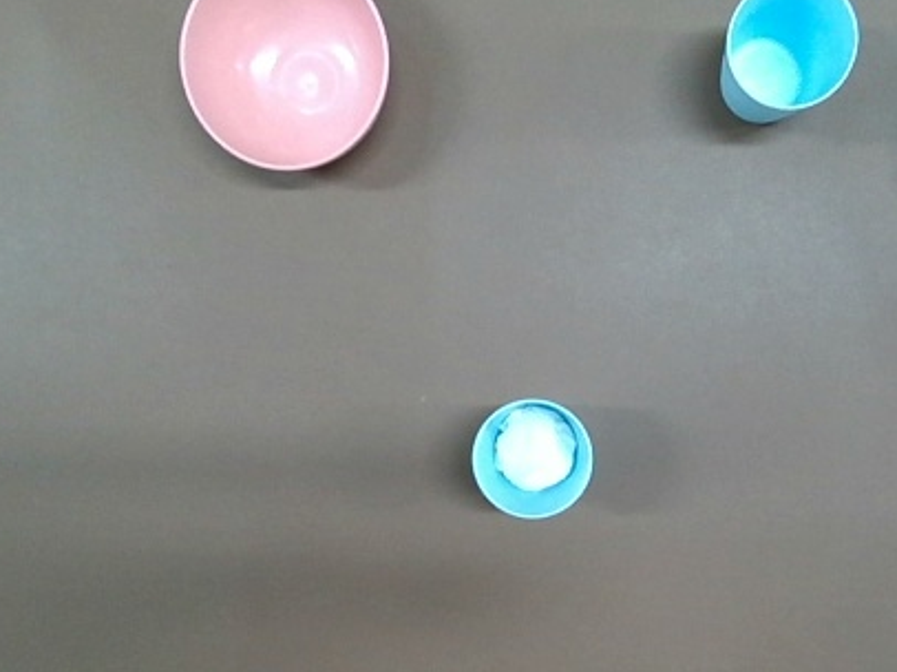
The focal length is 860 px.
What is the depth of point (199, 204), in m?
0.602
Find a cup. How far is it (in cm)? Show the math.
Position in the image: (792, 34)
Opposite edges: (728, 40), (854, 58)
Size in pixels = sqrt((854 - 728)^2 + (58 - 40)^2) = 127 px
True size ≈ 8.2 cm
Depth = focal length * true size / size in pixels = 860 * 8.2 / 127 = 55.5 cm
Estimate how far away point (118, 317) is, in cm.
61.8
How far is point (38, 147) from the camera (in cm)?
59.9
